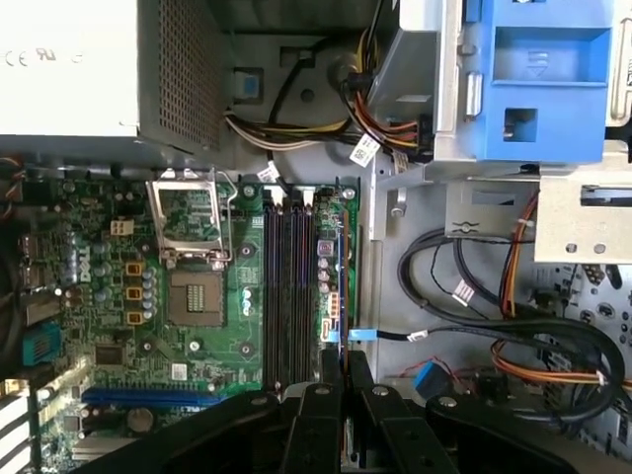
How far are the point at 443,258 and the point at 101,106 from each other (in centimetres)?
24.5

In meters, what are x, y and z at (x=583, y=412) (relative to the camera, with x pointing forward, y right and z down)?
(0.211, 0.145, 0.093)

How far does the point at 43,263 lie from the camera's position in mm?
290

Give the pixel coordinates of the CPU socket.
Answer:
(196,296)

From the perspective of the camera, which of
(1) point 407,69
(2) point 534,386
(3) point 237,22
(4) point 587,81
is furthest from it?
(2) point 534,386

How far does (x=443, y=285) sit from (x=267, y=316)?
13.7 cm

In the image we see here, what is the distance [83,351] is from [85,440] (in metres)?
0.069

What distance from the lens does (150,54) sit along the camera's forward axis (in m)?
0.145

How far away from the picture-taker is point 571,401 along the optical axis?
0.231m

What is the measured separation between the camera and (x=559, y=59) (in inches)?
5.10

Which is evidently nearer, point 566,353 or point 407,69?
point 407,69

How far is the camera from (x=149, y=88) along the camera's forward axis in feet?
0.480

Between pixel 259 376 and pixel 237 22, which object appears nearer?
pixel 237 22

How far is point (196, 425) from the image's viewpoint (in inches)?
3.72

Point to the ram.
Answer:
[344, 285]

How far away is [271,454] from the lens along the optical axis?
10.5 cm

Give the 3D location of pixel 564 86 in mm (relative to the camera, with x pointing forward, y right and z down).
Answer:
(125, 80, -50)

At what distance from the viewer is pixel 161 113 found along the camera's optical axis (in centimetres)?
15.8

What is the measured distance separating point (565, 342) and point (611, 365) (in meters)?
0.049
